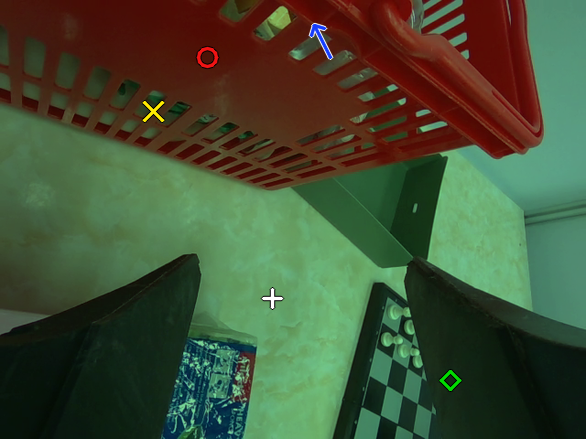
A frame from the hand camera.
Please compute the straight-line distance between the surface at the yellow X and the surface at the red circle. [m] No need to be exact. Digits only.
0.07
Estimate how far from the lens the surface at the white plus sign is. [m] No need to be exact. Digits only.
0.36
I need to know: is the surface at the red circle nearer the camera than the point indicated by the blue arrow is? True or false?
False
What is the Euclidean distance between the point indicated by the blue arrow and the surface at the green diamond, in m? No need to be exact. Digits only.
0.13
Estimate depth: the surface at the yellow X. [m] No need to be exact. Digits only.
0.22
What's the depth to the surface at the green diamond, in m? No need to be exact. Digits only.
0.10
